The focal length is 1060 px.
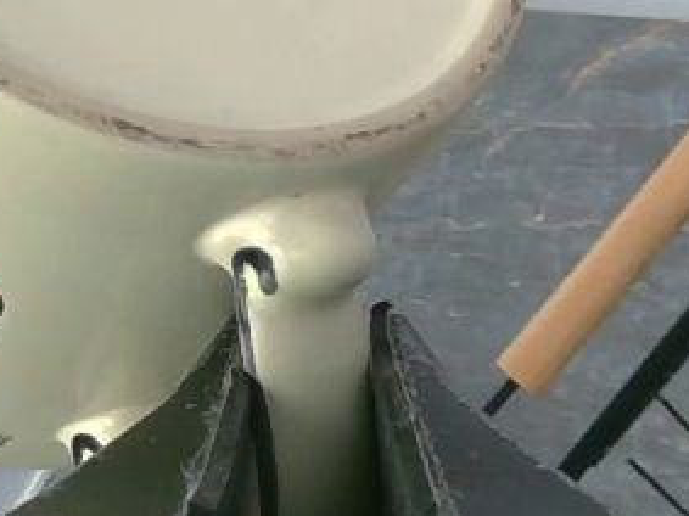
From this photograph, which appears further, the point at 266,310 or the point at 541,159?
the point at 541,159

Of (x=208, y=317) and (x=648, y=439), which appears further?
(x=648, y=439)

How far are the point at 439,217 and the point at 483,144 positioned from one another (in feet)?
0.192

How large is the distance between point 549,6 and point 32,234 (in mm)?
665

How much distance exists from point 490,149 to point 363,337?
58.9 centimetres

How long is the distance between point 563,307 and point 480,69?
23.0cm

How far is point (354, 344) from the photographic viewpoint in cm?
12.1

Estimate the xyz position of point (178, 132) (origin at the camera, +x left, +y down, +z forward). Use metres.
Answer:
(0.017, -0.013, 0.108)

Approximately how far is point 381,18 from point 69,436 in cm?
7.5

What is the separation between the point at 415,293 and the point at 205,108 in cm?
56.6

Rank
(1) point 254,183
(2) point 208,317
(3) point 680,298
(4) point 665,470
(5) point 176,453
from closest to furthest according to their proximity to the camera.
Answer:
(5) point 176,453
(1) point 254,183
(2) point 208,317
(4) point 665,470
(3) point 680,298

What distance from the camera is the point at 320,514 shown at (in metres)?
0.120

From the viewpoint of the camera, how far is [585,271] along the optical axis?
1.154 ft

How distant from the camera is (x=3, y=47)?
104 millimetres

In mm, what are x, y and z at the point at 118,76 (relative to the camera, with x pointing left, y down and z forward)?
(23, -19, 108)

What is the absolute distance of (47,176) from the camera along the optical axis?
0.109m

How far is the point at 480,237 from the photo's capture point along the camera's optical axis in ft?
2.182

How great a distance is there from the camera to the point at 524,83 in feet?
2.325

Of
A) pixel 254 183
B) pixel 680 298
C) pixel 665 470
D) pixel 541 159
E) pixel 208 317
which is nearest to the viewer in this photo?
pixel 254 183

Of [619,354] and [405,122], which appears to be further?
[619,354]

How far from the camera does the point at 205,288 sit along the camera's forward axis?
12.8cm

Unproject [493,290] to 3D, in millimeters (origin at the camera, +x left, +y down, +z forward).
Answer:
(-89, 19, 637)

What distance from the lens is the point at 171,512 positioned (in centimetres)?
7.9
